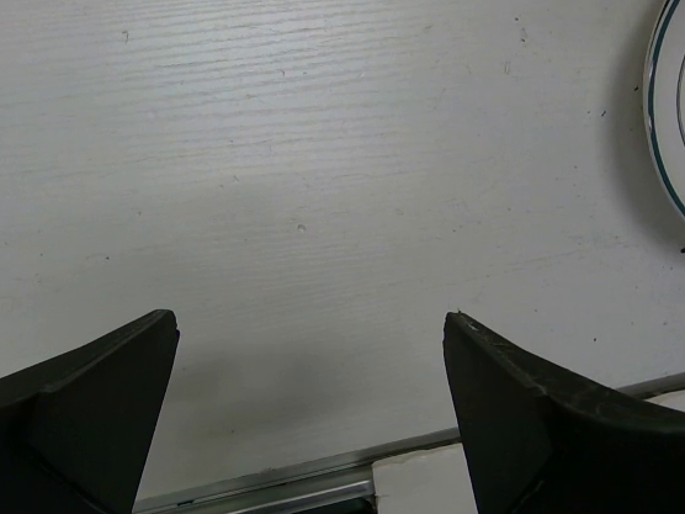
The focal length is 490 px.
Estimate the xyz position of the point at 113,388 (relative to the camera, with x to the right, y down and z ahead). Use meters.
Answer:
(-0.052, 0.030, 0.107)

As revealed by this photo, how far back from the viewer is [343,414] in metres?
0.272

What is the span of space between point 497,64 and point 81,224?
0.231 meters

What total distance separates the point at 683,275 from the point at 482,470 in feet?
0.894

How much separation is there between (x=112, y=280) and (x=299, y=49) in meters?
0.148

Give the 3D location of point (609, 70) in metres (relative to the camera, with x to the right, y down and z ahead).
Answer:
(0.152, -0.106, 0.281)

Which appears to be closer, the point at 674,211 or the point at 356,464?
the point at 356,464

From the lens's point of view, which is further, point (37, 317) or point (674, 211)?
point (674, 211)

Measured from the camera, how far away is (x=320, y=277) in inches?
10.20

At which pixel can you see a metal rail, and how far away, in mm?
(285, 492), 269 mm

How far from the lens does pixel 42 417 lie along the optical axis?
8.0 cm

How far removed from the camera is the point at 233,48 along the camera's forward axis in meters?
0.235

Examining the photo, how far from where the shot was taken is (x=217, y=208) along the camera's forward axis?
9.55 inches

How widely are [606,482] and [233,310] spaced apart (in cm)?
20.9

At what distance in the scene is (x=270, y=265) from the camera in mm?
252

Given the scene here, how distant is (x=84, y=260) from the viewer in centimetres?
23.2

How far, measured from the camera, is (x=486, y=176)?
0.895ft

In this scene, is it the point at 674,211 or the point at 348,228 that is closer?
the point at 348,228
